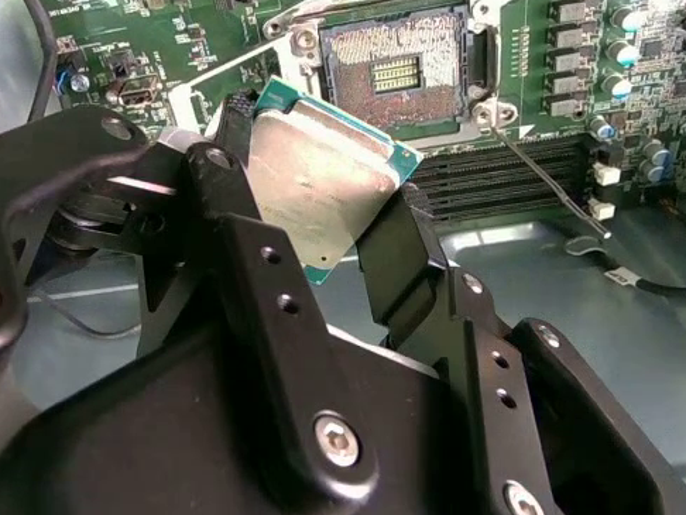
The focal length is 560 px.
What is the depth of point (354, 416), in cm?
6.8
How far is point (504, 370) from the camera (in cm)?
9.4
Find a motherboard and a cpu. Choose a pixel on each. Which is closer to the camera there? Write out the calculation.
Motherboard: at (113, 17), depth ≈ 22.7 cm
Cpu: at (326, 175), depth ≈ 14.4 cm
Comparison: 14.4 < 22.7
Answer: cpu
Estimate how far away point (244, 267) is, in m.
0.084
